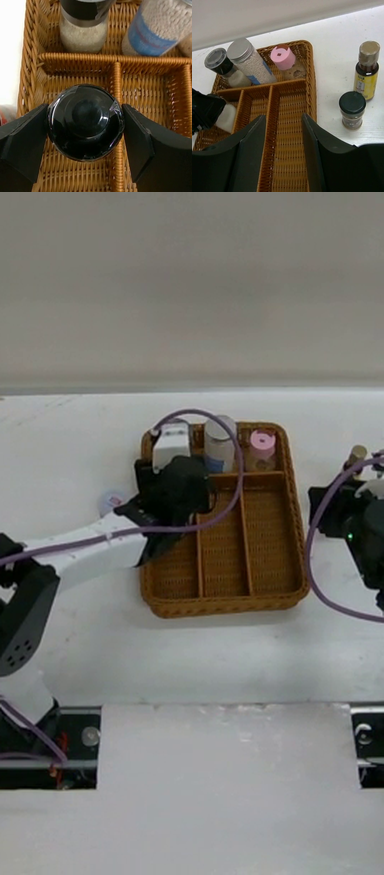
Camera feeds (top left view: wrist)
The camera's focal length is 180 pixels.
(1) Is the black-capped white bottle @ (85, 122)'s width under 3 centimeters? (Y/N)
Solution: N
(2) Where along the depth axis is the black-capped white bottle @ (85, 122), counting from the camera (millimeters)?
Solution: 117 millimeters
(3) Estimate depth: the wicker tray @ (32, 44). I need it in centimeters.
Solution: 19.9 centimeters
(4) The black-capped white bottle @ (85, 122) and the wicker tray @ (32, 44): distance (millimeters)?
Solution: 125 millimeters
